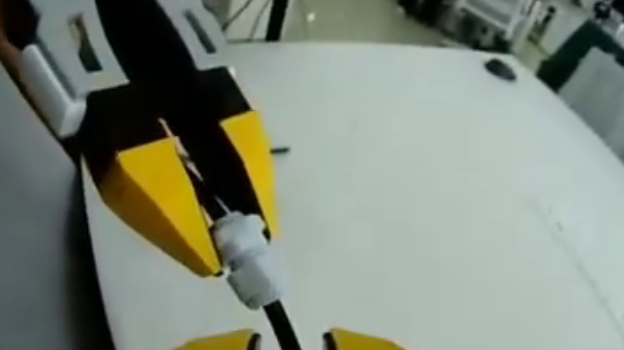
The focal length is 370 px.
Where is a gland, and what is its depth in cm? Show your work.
Location: (246, 257)
Edge pixels: (224, 267), (273, 252)
Size in the image = √((273 − 224)² + (267 − 252)²) = 51 px
Actual size ≈ 1.6 cm
Distance = focal length × actual size ÷ size in the image = 370 × 1.6 ÷ 51 = 11.6 cm
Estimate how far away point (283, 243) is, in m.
0.351
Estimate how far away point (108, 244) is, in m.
0.304
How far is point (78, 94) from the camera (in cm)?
10.0
